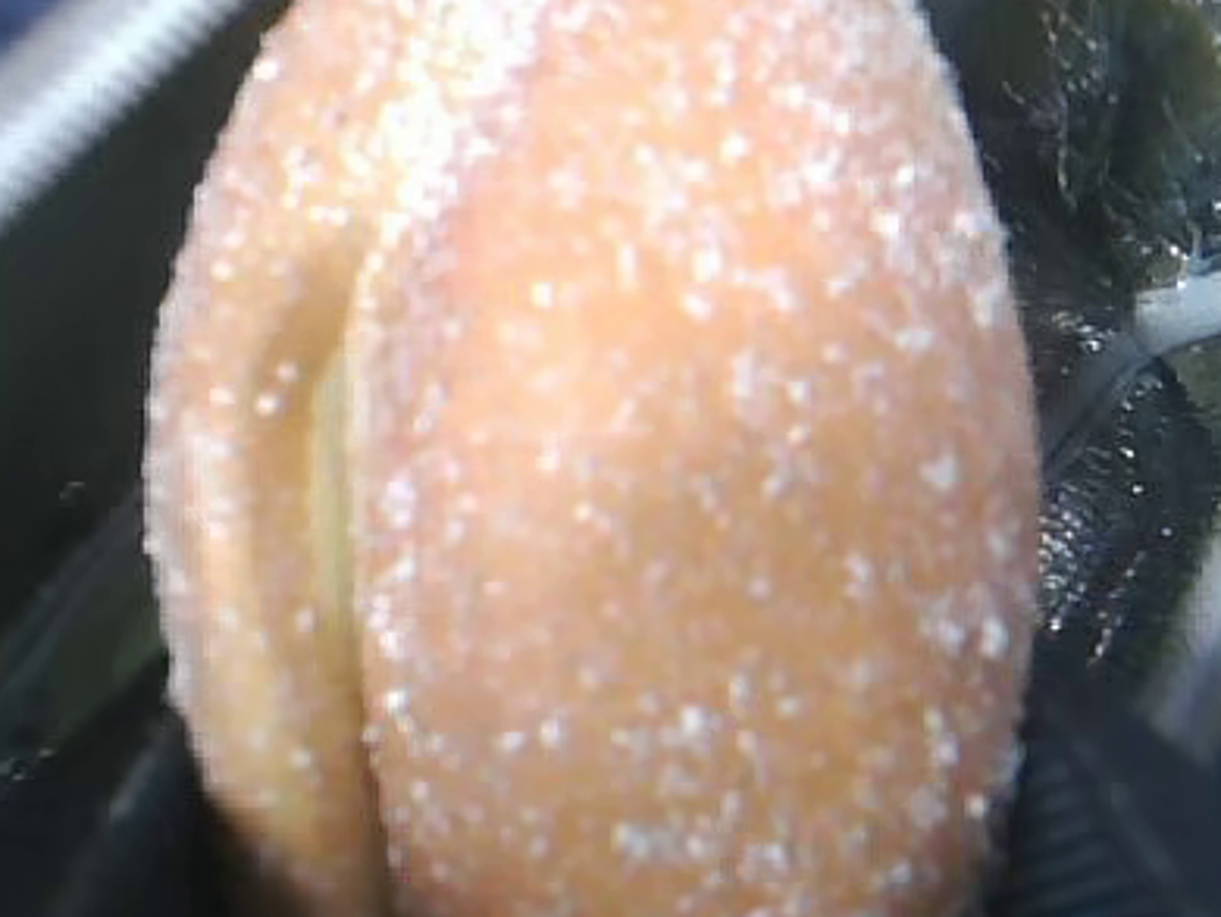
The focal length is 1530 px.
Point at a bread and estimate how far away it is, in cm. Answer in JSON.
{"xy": [612, 464], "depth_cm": 7.5}
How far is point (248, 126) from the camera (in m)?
0.085
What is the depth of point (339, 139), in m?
0.082
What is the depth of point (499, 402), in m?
0.076
